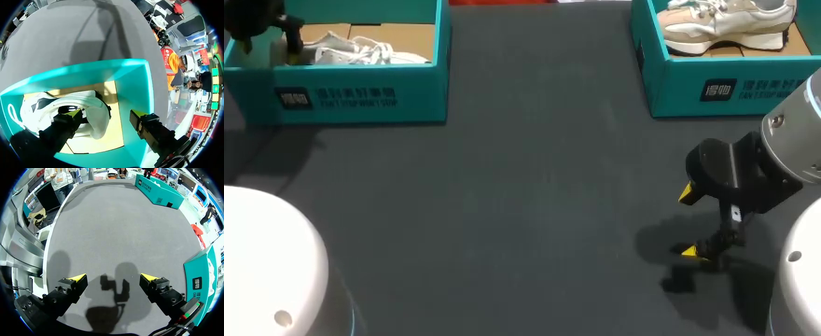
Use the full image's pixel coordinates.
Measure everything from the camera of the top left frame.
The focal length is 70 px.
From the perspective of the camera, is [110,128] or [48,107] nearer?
[48,107]

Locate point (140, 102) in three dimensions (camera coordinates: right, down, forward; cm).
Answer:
(4.8, 2.9, 10.7)

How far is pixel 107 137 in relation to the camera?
20.6cm

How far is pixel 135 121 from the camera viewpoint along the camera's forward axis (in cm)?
8.2

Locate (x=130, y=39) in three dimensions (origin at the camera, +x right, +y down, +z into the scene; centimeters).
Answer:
(8.2, -17.0, 24.1)

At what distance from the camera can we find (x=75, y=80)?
0.358ft

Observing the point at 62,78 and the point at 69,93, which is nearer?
the point at 62,78

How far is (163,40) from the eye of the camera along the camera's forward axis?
1243 mm

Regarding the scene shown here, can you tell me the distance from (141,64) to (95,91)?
0.14 meters

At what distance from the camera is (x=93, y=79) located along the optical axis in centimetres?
13.0

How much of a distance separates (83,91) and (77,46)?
0.14 m

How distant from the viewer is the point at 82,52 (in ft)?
0.65

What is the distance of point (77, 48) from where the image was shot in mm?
195

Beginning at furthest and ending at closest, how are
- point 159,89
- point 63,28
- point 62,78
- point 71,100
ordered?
point 159,89 → point 63,28 → point 71,100 → point 62,78

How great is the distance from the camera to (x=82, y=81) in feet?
0.41

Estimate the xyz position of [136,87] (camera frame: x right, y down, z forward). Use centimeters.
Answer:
(4.3, 0.6, 11.3)

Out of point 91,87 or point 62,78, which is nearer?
point 62,78

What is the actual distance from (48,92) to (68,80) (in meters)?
0.14

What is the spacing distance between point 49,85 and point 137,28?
387 mm

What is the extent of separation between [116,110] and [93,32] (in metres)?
0.27

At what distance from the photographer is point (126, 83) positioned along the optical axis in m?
0.14

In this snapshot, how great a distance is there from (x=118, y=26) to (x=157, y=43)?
220mm

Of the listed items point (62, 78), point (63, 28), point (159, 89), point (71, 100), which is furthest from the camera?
point (159, 89)
